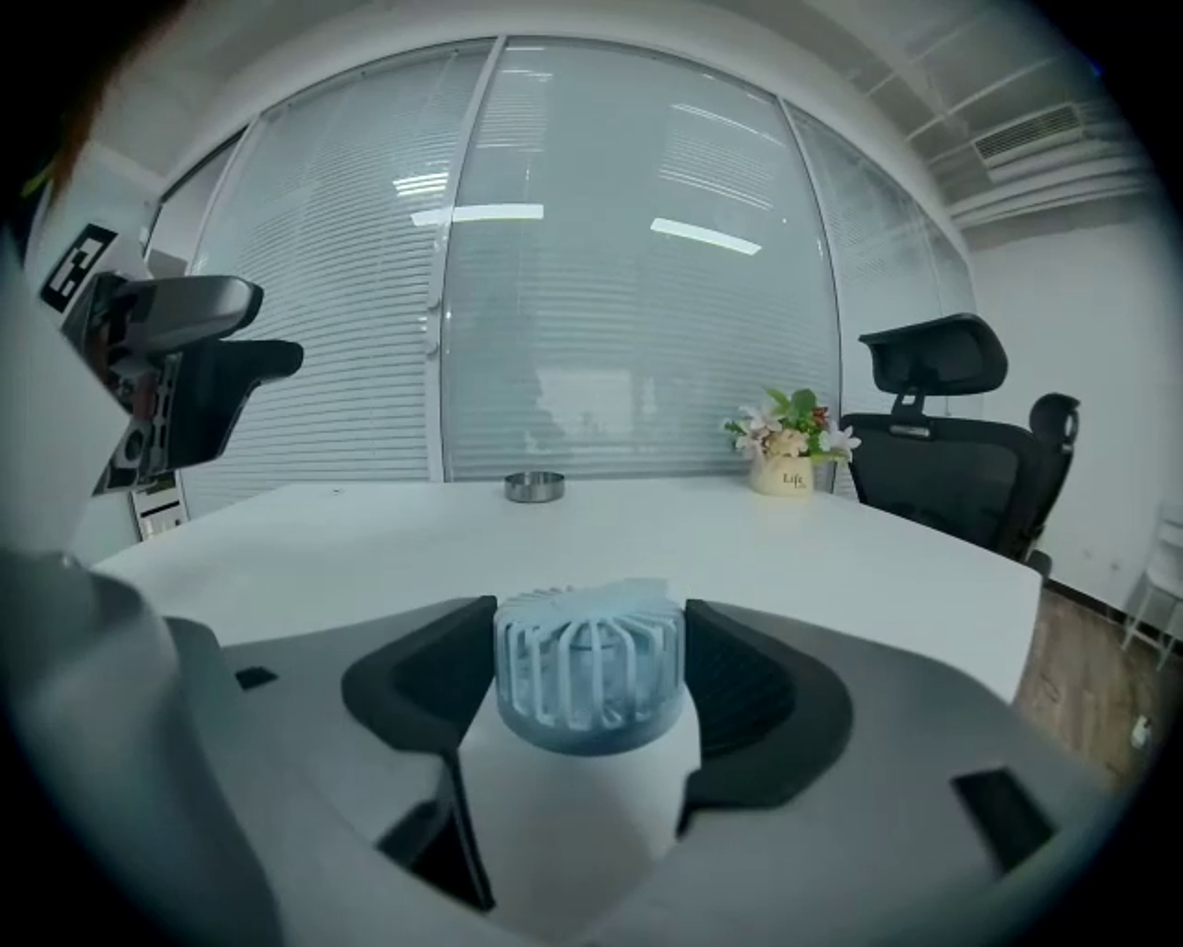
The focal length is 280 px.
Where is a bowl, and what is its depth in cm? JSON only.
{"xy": [535, 487], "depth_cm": 41.2}
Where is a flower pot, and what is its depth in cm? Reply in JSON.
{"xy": [790, 452], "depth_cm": 42.8}
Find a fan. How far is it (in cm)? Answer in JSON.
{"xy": [588, 668], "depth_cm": 6.6}
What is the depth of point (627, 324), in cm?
55.5
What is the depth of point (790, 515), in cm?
36.8
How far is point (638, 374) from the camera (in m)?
0.576
